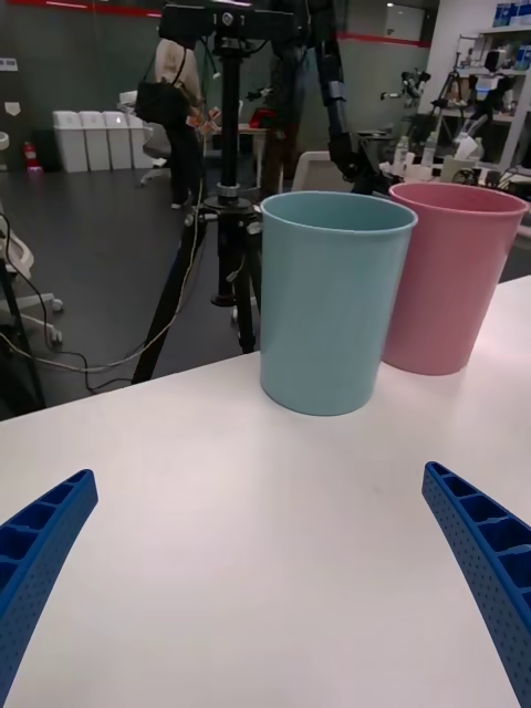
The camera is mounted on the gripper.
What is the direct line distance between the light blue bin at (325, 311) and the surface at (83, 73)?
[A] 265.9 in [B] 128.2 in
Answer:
[A]
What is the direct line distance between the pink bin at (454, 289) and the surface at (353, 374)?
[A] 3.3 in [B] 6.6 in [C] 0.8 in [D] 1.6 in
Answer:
[B]
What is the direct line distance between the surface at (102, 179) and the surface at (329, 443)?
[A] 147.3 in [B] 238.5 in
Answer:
[B]
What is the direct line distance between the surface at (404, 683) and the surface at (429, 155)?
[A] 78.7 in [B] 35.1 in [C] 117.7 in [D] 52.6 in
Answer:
[C]
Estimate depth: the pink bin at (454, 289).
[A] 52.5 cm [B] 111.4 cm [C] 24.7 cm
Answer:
[A]
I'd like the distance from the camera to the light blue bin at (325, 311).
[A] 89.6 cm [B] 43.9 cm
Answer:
[B]
